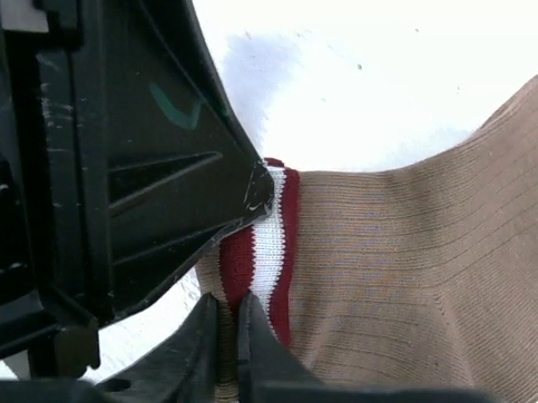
### If x increases rightward in the image, is the image x of the red-and-white cuff minus the image x of the tan-brown ribbed fabric sock near x=443, y=269 negative or positive?
negative

### In the camera view, does sliding the red-and-white cuff toward the tan-brown ribbed fabric sock near x=443, y=269 mean moving it right or left?
right

